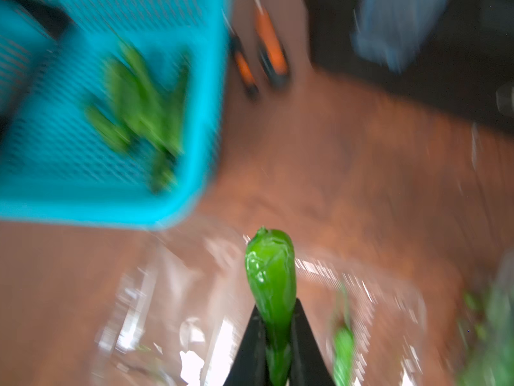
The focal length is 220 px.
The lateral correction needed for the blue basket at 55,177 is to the left.
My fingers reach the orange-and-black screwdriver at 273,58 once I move 0.5 in left, 4.1 in up and 8.1 in forward.
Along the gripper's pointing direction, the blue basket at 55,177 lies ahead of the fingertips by 6.7 in.
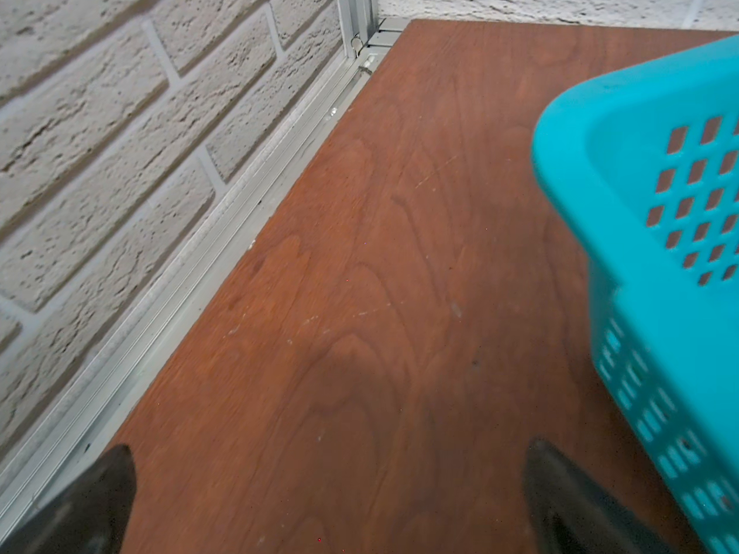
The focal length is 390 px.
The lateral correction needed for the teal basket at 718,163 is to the right.
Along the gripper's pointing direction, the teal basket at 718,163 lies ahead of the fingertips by 2.8 in.
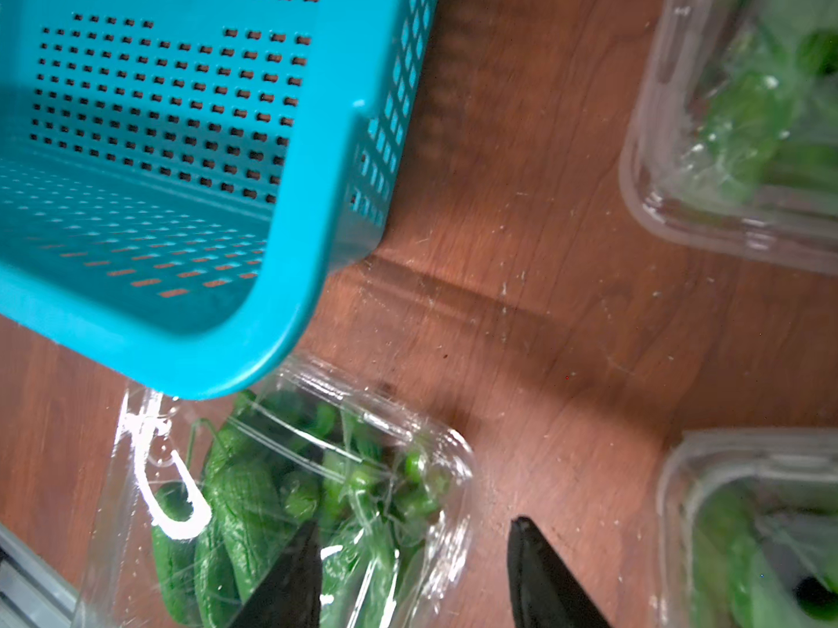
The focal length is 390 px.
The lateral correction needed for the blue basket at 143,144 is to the left.
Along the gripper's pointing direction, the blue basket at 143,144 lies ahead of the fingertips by 6.7 in.
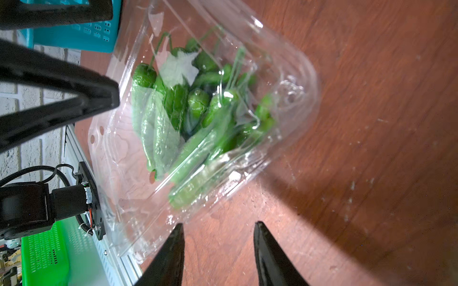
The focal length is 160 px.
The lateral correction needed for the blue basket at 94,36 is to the left.
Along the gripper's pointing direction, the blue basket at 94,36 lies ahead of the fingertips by 8.9 in.
